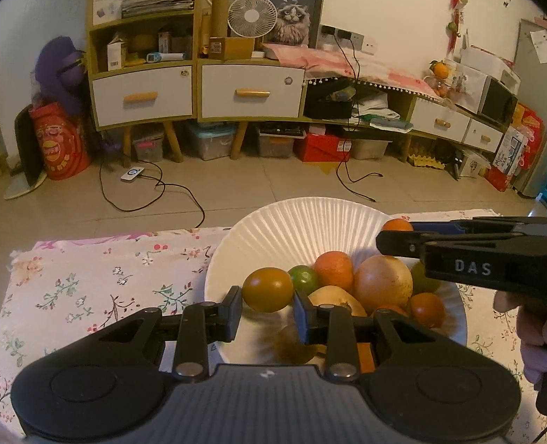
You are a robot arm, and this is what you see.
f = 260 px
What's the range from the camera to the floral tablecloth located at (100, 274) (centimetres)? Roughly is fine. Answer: 20 cm.
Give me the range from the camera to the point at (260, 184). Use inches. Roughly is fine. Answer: 36 in.
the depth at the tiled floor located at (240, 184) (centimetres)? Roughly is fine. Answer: 90 cm.
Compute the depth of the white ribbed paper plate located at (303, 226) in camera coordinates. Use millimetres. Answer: 237 mm.
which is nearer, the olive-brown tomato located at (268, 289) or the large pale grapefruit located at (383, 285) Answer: The olive-brown tomato.
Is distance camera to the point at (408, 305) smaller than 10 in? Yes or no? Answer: Yes.
